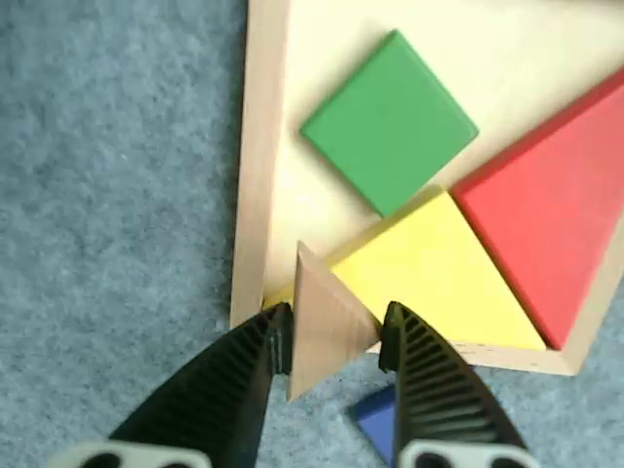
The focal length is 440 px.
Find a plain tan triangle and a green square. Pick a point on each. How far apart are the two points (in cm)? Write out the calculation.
Plain tan triangle: pixel (327, 316), depth ≈ 11.3 cm
Green square: pixel (390, 121), depth ≈ 11.8 cm
Gap across the image ≈ 5.4 cm
Depth gap = 11.8 − 11.3 = 0.5 cm
Straight-line distance = √(gap across the image² + depth gap²) = √(5.4² + 0.5²) = 5.4 cm
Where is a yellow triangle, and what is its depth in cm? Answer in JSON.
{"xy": [434, 278], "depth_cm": 13.6}
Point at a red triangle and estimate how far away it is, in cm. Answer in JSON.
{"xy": [556, 219], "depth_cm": 12.9}
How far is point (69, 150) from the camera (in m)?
0.128
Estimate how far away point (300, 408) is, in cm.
16.5
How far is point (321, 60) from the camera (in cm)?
12.0
